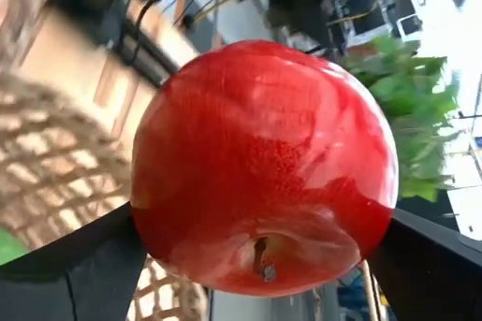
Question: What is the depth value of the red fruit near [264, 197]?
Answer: I'd estimate 7.0 cm.

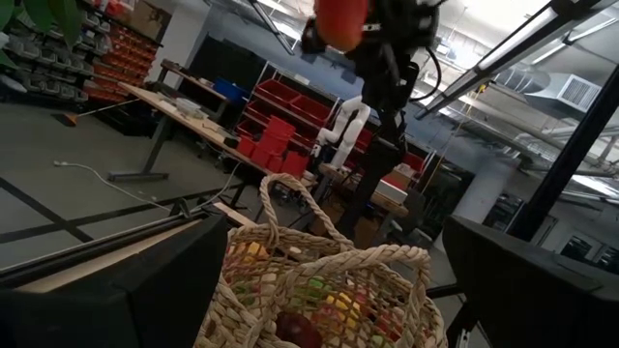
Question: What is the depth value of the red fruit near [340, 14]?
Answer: I'd estimate 38.2 cm.

